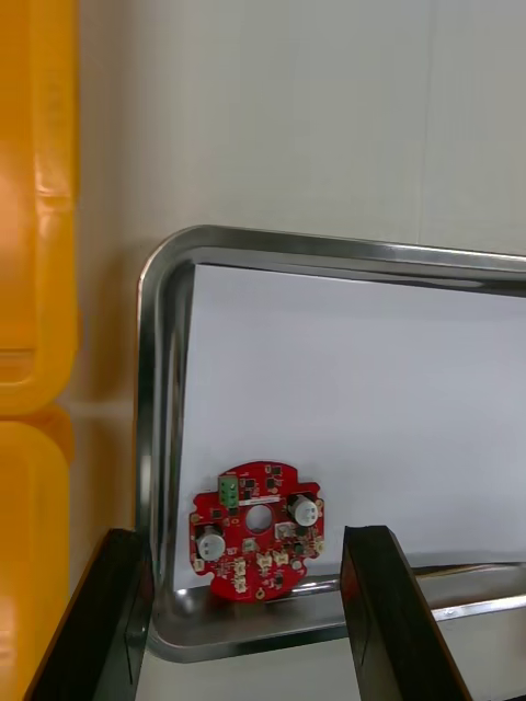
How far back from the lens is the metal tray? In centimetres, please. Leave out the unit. 24
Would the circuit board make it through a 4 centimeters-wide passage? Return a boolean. false
